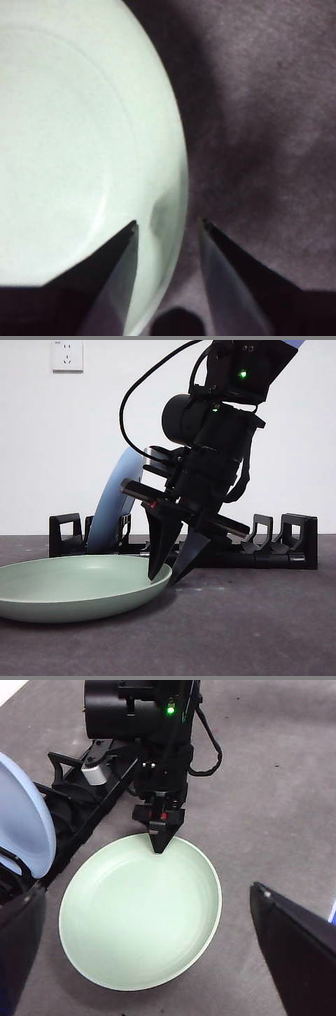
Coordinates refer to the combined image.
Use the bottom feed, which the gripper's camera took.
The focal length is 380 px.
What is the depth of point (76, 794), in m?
0.608
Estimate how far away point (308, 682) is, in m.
0.660
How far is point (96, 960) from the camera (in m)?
0.443
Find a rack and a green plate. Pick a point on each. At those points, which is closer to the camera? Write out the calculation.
Rack: pixel (75, 815), depth ≈ 55.8 cm
Green plate: pixel (139, 923), depth ≈ 46.4 cm
Depths: 46.4 < 55.8
Answer: green plate
